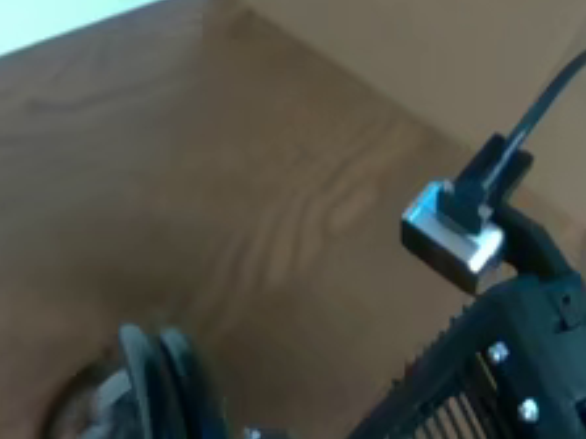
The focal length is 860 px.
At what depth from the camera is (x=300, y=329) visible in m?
0.68

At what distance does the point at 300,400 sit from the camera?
0.63 meters

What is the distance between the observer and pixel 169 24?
0.96 metres

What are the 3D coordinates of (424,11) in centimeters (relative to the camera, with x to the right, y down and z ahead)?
(14.2, -23.0, 95.1)

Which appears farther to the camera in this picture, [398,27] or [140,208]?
[398,27]

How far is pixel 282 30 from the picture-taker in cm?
105.0

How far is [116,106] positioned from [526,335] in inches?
23.20

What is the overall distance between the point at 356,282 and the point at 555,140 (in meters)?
0.33

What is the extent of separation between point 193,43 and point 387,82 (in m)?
0.23

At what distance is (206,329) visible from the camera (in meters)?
0.64

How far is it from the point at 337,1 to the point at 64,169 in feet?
1.42

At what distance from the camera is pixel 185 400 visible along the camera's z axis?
90 mm

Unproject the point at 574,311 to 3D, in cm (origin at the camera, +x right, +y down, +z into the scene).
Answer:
(9.6, 3.2, 30.9)

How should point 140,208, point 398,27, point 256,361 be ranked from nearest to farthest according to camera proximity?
point 256,361 → point 140,208 → point 398,27

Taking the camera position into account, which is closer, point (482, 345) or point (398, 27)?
point (482, 345)

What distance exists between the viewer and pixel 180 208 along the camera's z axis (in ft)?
2.40

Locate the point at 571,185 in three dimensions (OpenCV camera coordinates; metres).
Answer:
(0.297, -0.038, 0.955)

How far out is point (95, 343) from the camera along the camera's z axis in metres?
0.59

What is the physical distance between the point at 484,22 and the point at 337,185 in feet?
0.82

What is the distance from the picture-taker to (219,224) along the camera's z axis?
2.420 ft

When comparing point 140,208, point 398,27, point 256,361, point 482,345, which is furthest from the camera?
point 398,27

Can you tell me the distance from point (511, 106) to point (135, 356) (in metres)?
0.91
